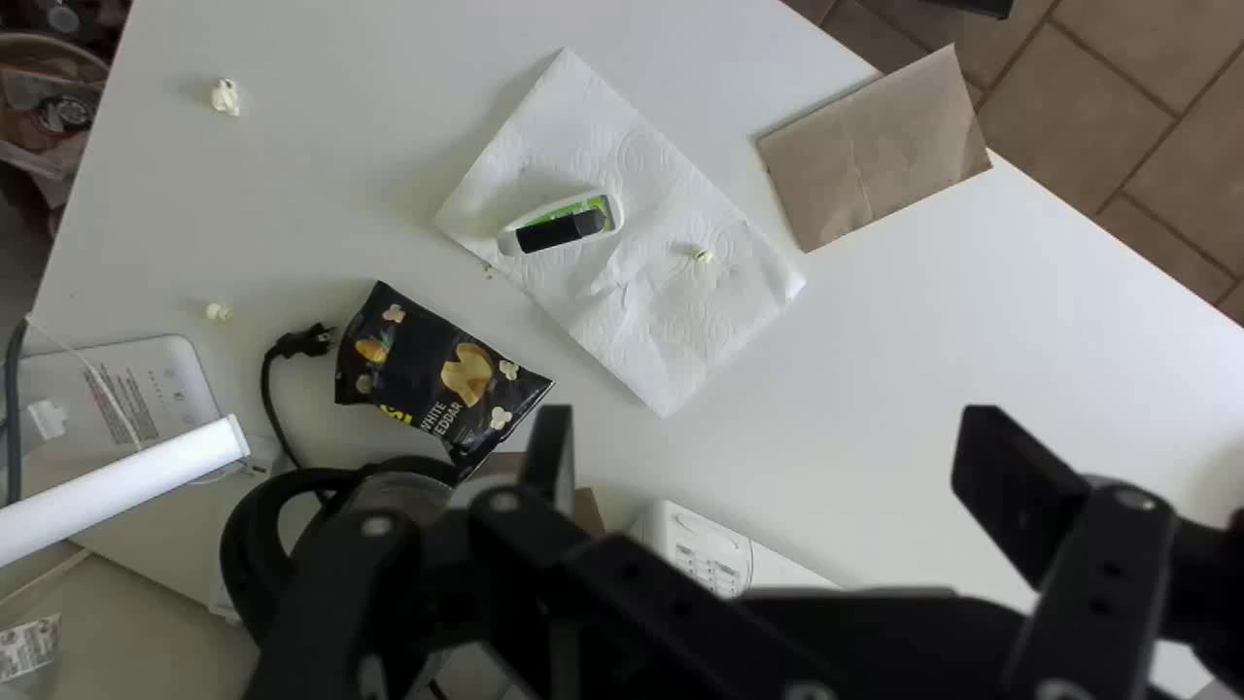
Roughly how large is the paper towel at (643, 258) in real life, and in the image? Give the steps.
Actual span ≈ 28.0 cm
Opposite edges: (496, 132), (744, 344)
Span in the image = √((744 − 496)² + (344 − 132)²) = 326 px
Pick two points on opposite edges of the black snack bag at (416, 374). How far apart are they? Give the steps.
Actual span ≈ 16.7 cm
Opposite edges: (343, 331), (513, 432)
Span in the image = √((513 − 343)² + (432 − 331)²) = 198 px
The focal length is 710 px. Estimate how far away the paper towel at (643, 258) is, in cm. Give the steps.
Distance = focal length × actual span ÷ span in the image = 710 × 28.0 ÷ 326 = 61.0 cm
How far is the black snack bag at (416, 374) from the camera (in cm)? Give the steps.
Distance = focal length × actual span ÷ span in the image = 710 × 16.7 ÷ 198 = 59.9 cm
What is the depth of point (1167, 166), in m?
1.317
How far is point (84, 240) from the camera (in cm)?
63.2
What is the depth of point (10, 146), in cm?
77.0
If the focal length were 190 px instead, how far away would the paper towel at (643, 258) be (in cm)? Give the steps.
Distance = focal length × actual span ÷ span in the image = 190 × 28.0 ÷ 326 = 16.3 cm
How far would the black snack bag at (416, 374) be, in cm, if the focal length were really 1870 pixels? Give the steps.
Distance = focal length × actual span ÷ span in the image = 1870 × 16.7 ÷ 198 = 157.7 cm
